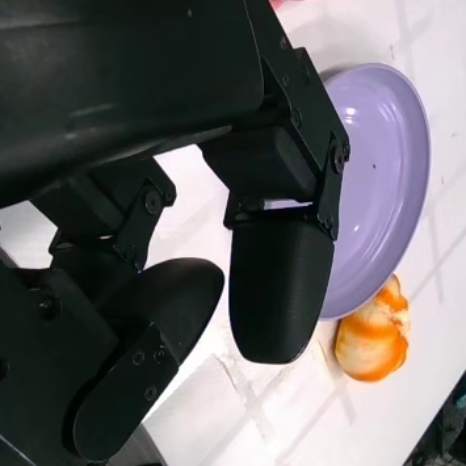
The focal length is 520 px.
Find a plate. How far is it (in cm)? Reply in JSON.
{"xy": [380, 109], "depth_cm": 40.9}
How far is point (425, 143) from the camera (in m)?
0.43
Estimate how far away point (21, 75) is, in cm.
5.9
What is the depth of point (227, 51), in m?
0.09
